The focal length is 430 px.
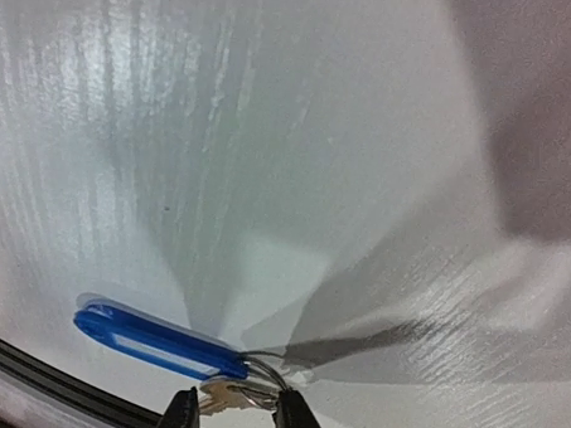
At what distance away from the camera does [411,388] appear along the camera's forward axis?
9.1 centimetres

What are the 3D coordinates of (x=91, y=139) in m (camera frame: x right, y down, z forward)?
(-0.029, -0.011, 0.059)

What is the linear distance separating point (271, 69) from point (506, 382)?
0.082 meters

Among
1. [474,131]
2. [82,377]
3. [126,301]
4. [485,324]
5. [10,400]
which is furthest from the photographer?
[10,400]

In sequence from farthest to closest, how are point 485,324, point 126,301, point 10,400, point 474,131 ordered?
point 10,400 > point 126,301 > point 485,324 > point 474,131

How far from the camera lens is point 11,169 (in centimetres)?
6.9

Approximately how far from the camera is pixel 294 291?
0.073m

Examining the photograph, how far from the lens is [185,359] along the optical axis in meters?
0.098

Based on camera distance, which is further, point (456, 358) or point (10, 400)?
point (10, 400)

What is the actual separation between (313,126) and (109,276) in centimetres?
5.9

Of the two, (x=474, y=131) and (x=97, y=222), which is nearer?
(x=474, y=131)

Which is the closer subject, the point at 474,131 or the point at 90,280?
the point at 474,131

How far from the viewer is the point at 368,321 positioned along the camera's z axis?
0.248ft

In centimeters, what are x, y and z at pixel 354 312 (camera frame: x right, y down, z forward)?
(1.2, 1.7, 7.4)

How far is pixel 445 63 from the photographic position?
1.62 inches

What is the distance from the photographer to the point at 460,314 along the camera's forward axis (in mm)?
69

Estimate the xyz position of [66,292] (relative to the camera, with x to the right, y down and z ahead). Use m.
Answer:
(-0.054, 0.020, 0.097)

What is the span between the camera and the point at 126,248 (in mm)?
76

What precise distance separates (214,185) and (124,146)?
0.015 meters

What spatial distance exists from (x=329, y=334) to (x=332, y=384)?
0.077ft

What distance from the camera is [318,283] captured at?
0.071 meters

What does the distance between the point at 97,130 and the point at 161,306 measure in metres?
0.044

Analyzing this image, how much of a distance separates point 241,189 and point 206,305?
0.109 ft
